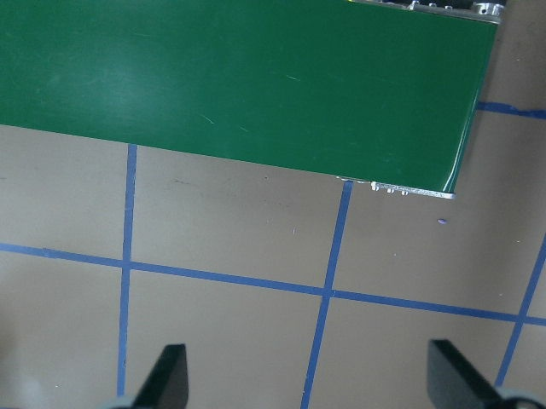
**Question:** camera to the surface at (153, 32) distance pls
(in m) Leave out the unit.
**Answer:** 0.341

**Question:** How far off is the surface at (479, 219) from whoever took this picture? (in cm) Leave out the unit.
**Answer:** 43.7

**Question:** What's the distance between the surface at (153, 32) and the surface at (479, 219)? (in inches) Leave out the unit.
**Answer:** 15.1

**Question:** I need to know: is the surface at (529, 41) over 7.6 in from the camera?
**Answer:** yes

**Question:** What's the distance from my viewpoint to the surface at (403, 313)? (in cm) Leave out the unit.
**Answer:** 47.0

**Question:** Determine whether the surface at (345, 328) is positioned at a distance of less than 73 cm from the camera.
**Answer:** yes

